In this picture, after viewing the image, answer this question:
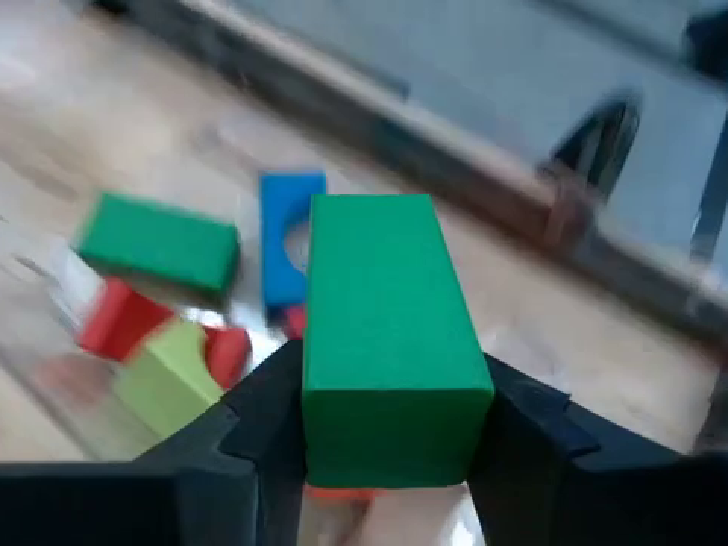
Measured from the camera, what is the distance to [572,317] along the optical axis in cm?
25.9

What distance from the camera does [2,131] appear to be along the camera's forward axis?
0.796 feet

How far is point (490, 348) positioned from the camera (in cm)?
24.6

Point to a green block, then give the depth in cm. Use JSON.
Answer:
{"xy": [381, 328], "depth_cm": 8.5}

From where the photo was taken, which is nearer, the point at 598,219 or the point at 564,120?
the point at 598,219

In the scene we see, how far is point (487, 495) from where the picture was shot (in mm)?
80

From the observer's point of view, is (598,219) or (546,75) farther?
(546,75)

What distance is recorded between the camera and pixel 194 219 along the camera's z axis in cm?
21.0

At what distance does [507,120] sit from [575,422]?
25.3 cm

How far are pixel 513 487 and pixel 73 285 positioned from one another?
22.0cm

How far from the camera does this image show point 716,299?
0.829ft

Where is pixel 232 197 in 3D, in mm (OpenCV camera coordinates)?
(-68, -39, 250)

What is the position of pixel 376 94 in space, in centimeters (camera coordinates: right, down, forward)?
(0.7, -9.7, 27.0)

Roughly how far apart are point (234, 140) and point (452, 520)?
21.3 cm

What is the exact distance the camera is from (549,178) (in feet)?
0.88

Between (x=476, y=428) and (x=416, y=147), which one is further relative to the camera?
(x=416, y=147)

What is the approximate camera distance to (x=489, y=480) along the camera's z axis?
80 millimetres

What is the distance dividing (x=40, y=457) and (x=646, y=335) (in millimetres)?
294
